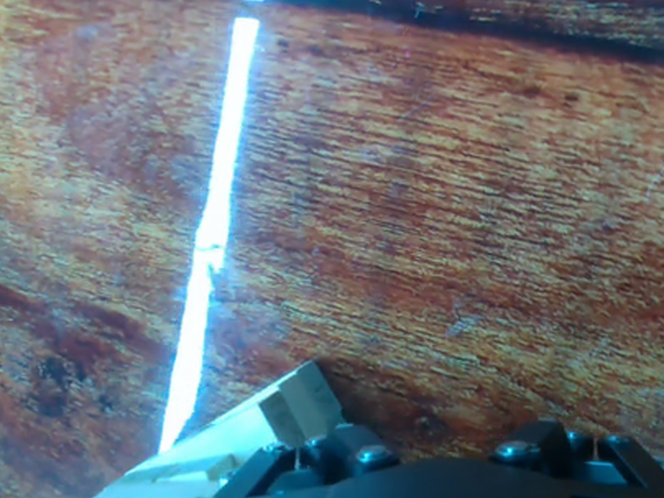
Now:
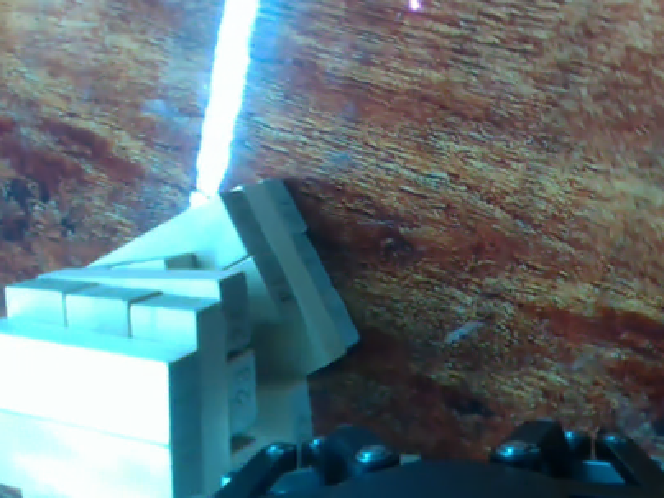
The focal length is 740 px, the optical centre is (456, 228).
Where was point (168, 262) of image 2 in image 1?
[209, 471]
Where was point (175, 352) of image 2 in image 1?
out of view
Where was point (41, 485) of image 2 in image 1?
out of view
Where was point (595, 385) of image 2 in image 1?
out of view
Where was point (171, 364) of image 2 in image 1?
out of view
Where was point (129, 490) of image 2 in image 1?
out of view
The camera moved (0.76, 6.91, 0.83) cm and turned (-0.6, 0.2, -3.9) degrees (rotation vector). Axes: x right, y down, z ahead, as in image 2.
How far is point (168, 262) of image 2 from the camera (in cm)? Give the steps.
Same point in image 1: (209, 471)
Lens distortion: small
Without the rotation = (209, 471) rotated by (0.6, -0.2, 3.9) degrees = (191, 445)
Shift in y = 445 - 262 = 183 px
Pixels from centre = 445 - 228 = 217 px
Depth = (focal length * move down - pixels from centre * move ahead) / shift = (740 * 6.91 - 217 * 0.83) / 183 = (5113.4 - 180.11) / 183 = 4933.29 / 183 = 27.0 cm
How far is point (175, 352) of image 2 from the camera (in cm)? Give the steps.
Same point in image 1: out of view, so can't triangulate
Depth: about 21.8 cm
